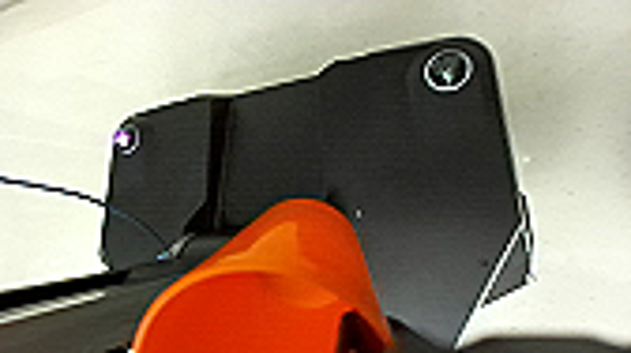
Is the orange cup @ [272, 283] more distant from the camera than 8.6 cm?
Yes.
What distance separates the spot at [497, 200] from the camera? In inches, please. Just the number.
14.7
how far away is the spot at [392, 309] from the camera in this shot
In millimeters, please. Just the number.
390
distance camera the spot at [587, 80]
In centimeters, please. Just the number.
59.7
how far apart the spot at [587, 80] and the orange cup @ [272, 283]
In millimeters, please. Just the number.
696
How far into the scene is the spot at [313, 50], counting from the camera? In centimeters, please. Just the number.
81.1
